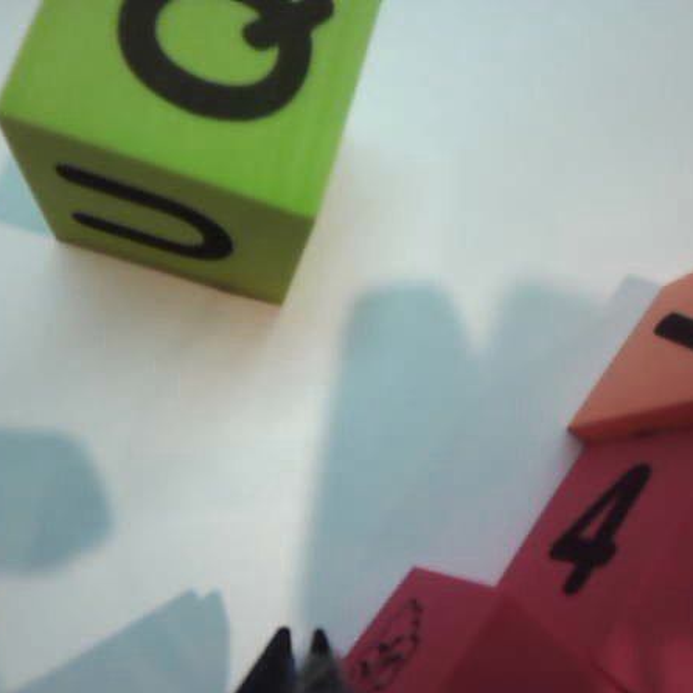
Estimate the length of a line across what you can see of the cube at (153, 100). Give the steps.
True size ≈ 5.0 cm
Edges: (17, 60), (335, 154)
Size in pixels = √((335 - 17)² + (154 - 60)²) = 332 px
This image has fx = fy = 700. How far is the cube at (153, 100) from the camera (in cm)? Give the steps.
Depth = focal length · true size / size in pixels = 700 · 5.0 / 332 = 10.5 cm
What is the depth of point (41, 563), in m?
0.140
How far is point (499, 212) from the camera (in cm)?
18.1
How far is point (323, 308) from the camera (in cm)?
16.5
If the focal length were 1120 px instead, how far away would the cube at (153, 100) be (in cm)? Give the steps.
Depth = focal length · true size / size in pixels = 1120 · 5.0 / 332 = 16.9 cm
